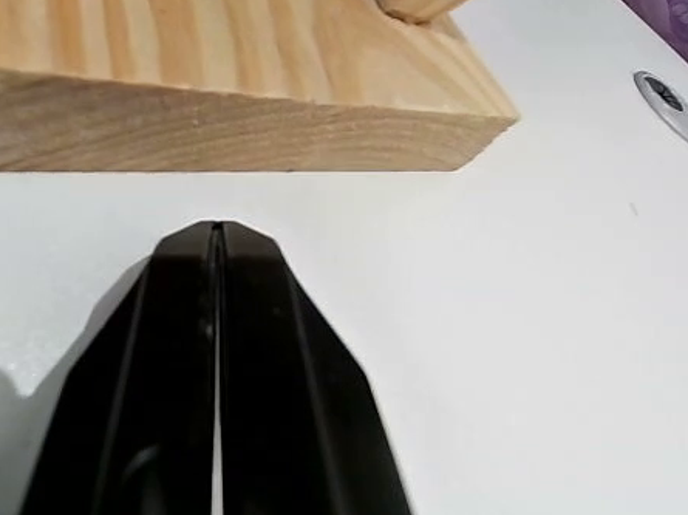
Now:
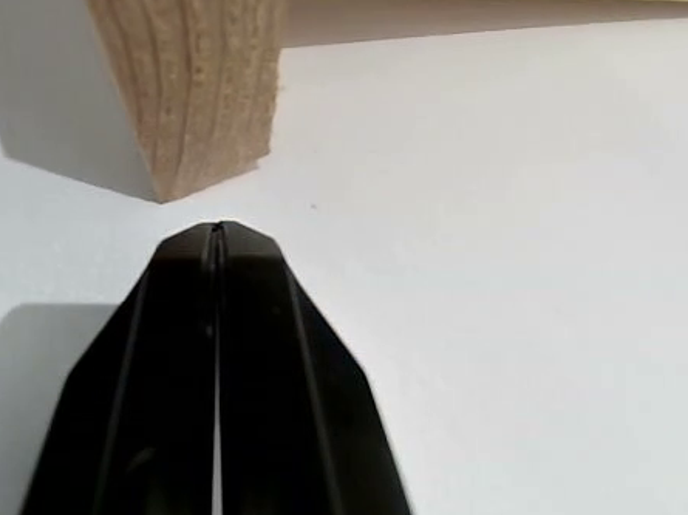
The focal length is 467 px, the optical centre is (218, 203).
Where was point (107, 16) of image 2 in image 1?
moved
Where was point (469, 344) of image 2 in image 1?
[506, 366]
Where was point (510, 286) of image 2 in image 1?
[524, 316]
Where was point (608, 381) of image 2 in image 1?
[601, 398]
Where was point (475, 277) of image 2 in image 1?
[499, 307]
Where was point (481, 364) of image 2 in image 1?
[518, 385]
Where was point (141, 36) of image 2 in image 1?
moved
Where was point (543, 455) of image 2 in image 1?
[573, 464]
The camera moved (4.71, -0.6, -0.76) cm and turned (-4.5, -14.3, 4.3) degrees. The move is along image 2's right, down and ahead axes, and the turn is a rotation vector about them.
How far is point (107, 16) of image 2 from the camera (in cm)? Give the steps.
Same point in image 1: it moved, so can't triangulate
Depth ≈ 7.7 cm
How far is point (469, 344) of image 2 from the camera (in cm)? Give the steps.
Same point in image 1: (506, 366)
Lens distortion: small
Without the rotation = (506, 366) rotated by (4.5, 14.3, -4.3) degrees = (703, 326)
Disparity in x = 703 - 469 = 234 px
Pixels from centre = 703 - 218 = 485 px
Depth = (focal length × move right - pixels from centre × move ahead) / disparity = (467 × 4.71 - 485 × (-0.76)) / 234 = (2199.57 - (-368.6)) / 234 = 2568.17 / 234 = 11.0 cm
